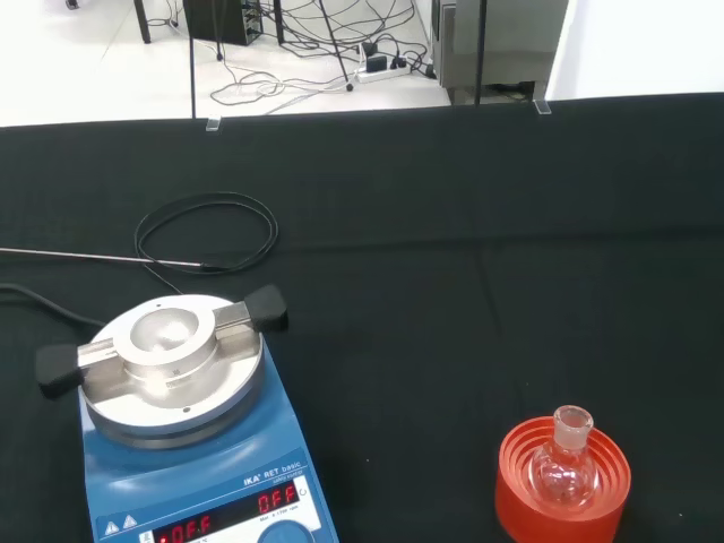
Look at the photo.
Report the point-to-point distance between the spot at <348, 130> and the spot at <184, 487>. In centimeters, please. Somewhere around 64.9 cm.
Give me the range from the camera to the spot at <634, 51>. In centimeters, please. I'd estimate 168.1 cm.
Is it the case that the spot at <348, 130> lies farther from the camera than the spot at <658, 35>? No
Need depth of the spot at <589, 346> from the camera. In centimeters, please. It's 67.6 cm away.
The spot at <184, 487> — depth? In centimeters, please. 49.3 cm from the camera.
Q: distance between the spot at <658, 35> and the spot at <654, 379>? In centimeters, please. Close to 119.9 cm.
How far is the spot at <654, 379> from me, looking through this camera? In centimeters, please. Depth: 64.3 cm.
